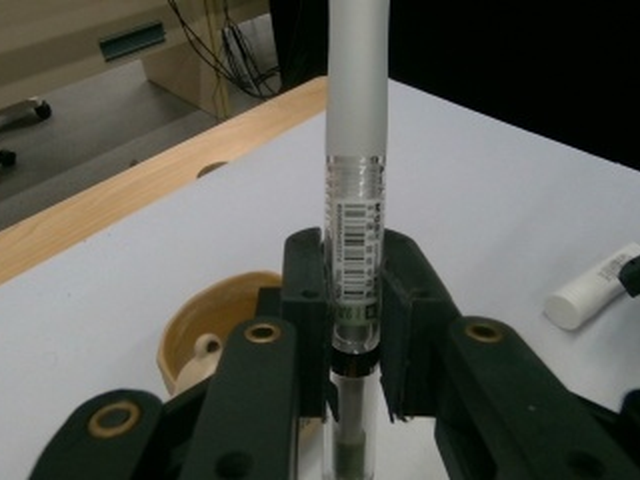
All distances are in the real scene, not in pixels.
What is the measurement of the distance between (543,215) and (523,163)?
0.075 m

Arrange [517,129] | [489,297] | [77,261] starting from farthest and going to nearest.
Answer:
1. [517,129]
2. [77,261]
3. [489,297]

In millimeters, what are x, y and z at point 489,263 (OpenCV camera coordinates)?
(126, 17, 331)

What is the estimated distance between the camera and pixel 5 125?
5.512 ft

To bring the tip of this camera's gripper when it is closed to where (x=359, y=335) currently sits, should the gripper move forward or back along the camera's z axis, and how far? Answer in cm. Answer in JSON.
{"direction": "back", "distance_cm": 2.6}

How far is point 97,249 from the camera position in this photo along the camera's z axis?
0.344 meters

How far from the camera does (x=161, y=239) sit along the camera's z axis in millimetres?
351

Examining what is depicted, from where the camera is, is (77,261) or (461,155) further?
(461,155)

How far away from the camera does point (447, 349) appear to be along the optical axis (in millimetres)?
71

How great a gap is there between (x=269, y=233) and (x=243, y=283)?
13.6 centimetres

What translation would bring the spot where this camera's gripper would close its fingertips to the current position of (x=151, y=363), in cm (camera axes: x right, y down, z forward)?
(-11.3, 7.1, 15.9)

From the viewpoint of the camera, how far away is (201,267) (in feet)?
1.084

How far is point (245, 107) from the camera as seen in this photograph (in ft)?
5.659

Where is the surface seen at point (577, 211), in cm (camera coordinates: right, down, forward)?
(21.4, -2.4, 37.0)

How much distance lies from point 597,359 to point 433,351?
0.253 metres

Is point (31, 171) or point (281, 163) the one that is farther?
point (31, 171)

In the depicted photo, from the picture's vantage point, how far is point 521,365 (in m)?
0.062

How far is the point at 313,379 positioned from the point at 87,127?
6.184 ft

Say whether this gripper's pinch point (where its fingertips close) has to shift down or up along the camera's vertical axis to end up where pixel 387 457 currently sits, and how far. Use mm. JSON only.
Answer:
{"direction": "down", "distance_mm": 108}

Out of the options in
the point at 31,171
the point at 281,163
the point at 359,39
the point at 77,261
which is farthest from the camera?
the point at 31,171

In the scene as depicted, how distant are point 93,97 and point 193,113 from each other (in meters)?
0.497

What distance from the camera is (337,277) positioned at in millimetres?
87

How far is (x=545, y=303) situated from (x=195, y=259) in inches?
9.87

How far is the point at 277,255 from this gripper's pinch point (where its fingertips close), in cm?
22.9

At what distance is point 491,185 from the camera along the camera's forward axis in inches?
15.60

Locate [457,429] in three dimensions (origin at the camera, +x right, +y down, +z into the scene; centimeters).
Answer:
(2.2, 3.1, 7.1)
